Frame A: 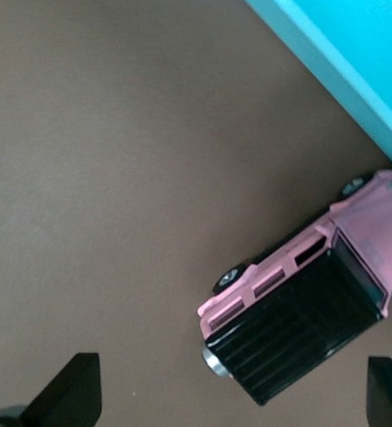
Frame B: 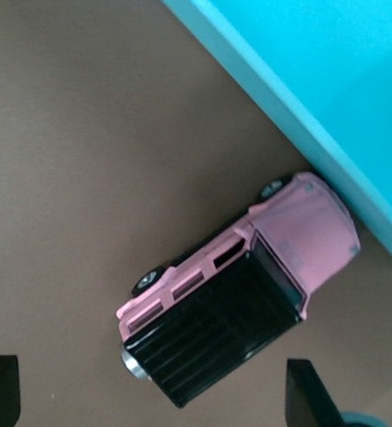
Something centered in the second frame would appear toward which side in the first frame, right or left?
right
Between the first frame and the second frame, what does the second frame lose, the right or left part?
left
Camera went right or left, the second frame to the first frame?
left
